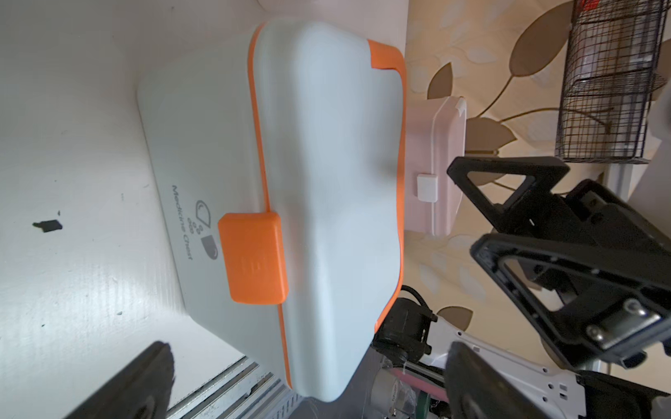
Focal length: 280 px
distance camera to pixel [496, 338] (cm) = 72
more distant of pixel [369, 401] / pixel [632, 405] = pixel [369, 401]
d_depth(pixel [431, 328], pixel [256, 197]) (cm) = 33
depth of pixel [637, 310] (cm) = 15
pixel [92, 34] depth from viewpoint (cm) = 16
